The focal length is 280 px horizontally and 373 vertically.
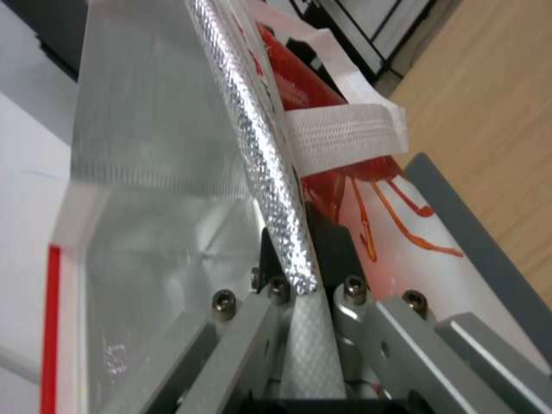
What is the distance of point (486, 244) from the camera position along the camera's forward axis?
1.007ft

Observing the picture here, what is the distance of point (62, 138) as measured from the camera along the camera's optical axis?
2.581 ft

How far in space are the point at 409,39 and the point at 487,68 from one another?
230.9 cm

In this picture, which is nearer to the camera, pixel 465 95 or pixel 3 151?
pixel 465 95

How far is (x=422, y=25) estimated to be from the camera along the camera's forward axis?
7.529ft

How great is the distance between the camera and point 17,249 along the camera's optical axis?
0.912 metres

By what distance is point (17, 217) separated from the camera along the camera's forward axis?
86.7cm

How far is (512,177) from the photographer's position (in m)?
0.316

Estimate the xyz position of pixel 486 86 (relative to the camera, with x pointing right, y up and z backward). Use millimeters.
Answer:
(310, 136, -408)

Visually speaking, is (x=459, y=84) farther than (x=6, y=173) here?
No

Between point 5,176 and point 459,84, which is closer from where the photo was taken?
point 459,84

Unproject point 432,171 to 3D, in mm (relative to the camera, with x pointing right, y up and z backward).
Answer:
(239, 44, -427)

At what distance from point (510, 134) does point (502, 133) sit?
0.035 feet

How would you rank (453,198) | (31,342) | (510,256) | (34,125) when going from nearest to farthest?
1. (510,256)
2. (453,198)
3. (34,125)
4. (31,342)

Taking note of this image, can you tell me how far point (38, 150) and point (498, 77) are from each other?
1.073 m

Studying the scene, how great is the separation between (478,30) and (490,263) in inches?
13.82

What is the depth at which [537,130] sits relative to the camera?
0.315 meters

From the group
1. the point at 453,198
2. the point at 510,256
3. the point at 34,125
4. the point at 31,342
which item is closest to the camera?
the point at 510,256

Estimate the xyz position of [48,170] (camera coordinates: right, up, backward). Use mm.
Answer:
(-672, 85, -806)

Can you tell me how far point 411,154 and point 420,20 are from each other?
239.9 cm

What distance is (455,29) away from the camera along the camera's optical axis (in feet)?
1.764

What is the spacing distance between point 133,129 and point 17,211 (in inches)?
37.38

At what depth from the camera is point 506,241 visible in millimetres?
292
